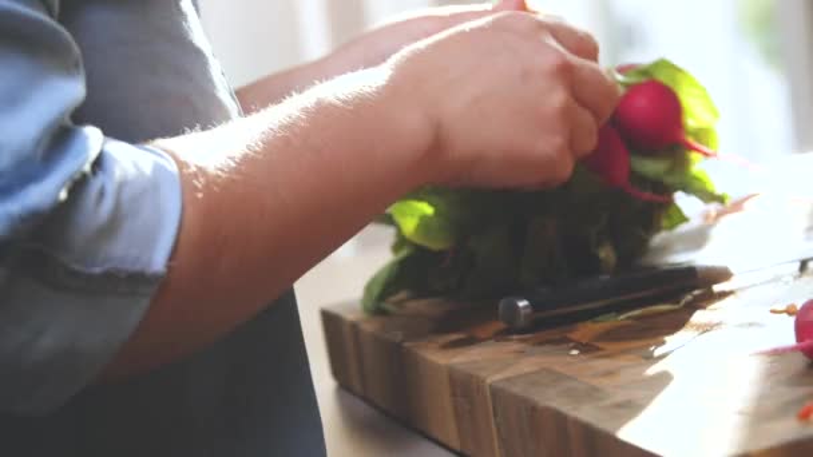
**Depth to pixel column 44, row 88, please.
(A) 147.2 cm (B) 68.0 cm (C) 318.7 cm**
B

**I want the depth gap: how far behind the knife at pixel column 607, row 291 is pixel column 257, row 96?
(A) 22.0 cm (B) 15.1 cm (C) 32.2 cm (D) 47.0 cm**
B

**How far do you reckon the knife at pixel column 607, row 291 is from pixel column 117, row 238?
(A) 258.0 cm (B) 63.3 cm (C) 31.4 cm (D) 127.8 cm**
C

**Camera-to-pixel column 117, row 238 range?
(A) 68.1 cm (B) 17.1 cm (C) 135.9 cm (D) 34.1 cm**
A

